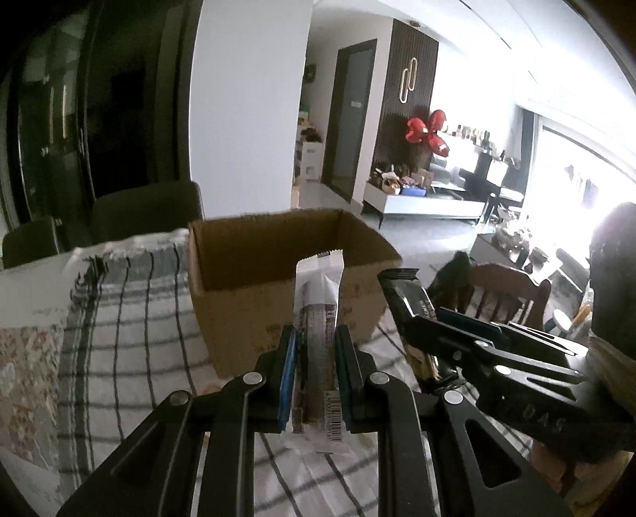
**Estimate how far from the lens the open cardboard box located at x=254, y=259 is. Answer in millimetres. Roughly is fine. Digits only.**
354

**Check whether the distance from the camera to the white snack bar located at x=320, y=306 exceeds 250 millimetres. Write 1 for yes and 0 for no.**
0

**Distance of the open cardboard box located at x=254, y=259 relative to the white snack bar located at x=320, y=306? Answer in millimetres. Roughly is fine. Digits only.**
250

**Report the depth value at the spot at pixel x=190, y=253. Answer in millimetres. Roughly is fine. Digits only.**
231

**Between the spot at pixel x=303, y=358 and the spot at pixel x=362, y=463, what's the distance? Answer in millimetres. Roughly is fine. Digits only.**
206

